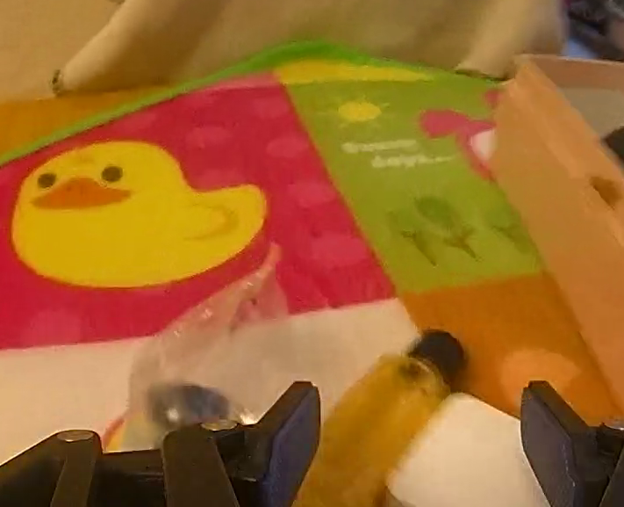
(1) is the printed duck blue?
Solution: no, it's yellow.
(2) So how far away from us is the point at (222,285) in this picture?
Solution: 25.9 cm
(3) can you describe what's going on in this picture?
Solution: a dark two-fingered gripper is over a colorful printed mat with a yellow duck on a pink square and a green square with a little sun. between and around the fingers are a clear plastic bag, a yellowish item with a black end and a white object. an open cardboard-like box sits on the right, and there's beige fabric at the back.
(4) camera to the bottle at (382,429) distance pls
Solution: 18.0 cm
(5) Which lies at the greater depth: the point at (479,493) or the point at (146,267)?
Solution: the point at (146,267)
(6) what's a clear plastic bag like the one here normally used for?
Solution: it's used for holding or storing small items.
